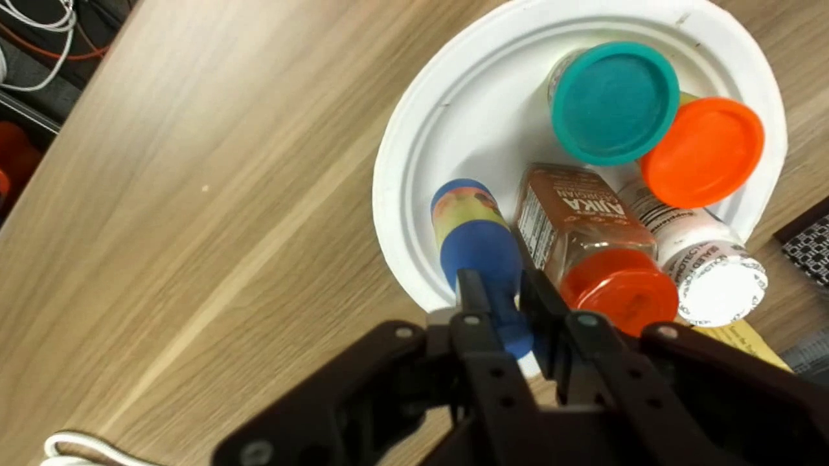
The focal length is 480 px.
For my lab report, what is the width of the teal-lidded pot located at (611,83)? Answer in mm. 51 millimeters
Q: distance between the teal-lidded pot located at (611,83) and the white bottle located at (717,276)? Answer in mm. 97 millimeters
